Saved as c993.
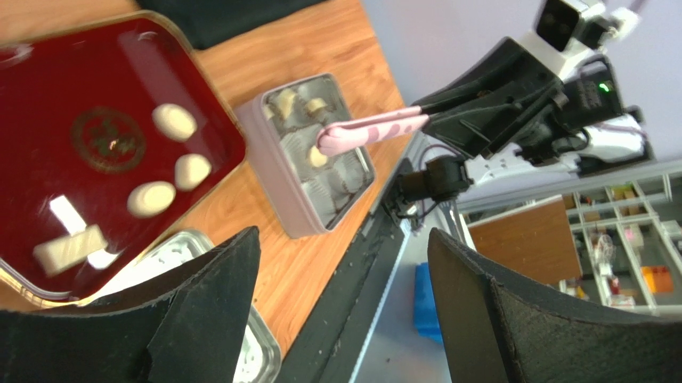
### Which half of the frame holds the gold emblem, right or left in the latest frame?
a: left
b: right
a: left

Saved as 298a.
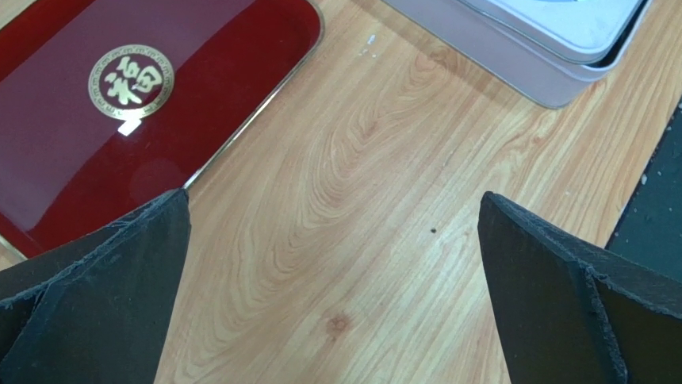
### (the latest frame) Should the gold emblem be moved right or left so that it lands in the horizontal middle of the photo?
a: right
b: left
a: right

